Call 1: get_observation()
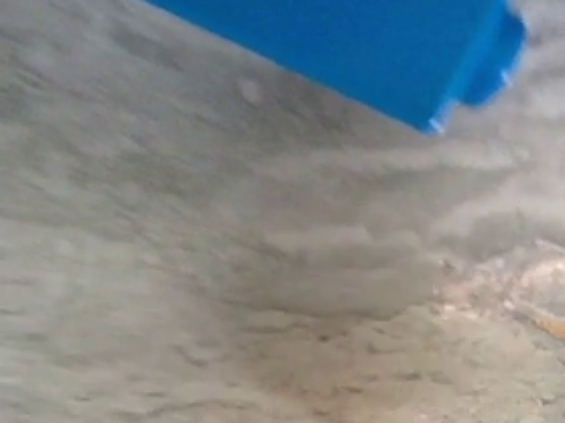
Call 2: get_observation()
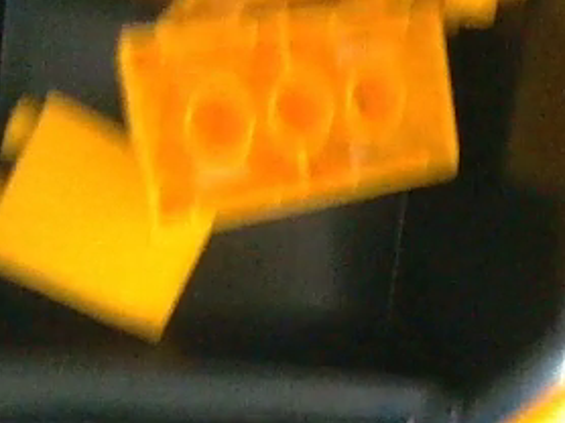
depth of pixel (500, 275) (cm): 15
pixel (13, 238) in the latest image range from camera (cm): 15
